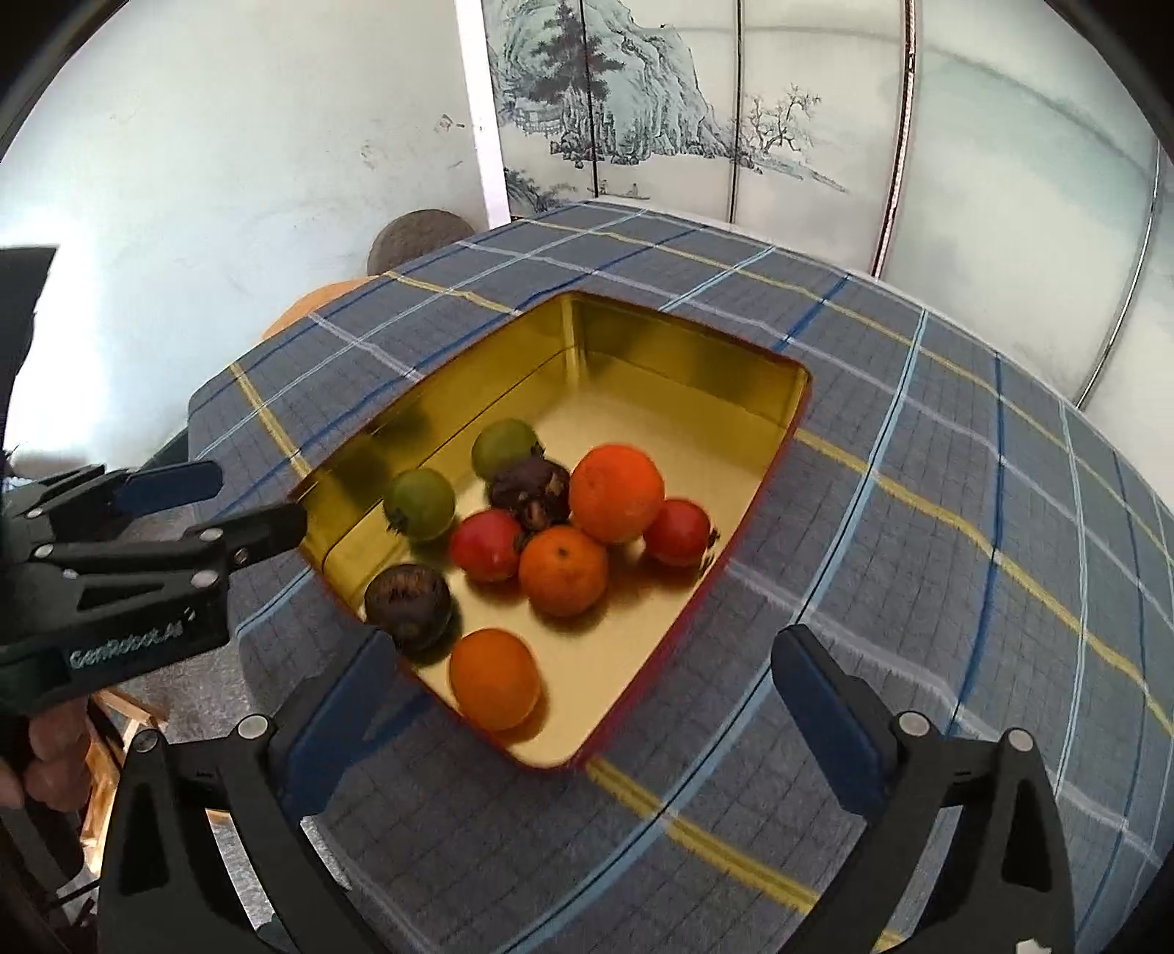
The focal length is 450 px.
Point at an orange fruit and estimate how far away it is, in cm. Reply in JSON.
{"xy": [617, 485], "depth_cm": 17.1}
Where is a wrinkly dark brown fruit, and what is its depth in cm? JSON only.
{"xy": [409, 601], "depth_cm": 17.2}
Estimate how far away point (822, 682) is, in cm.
7.6
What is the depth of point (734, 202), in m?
0.944
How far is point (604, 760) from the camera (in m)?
0.152
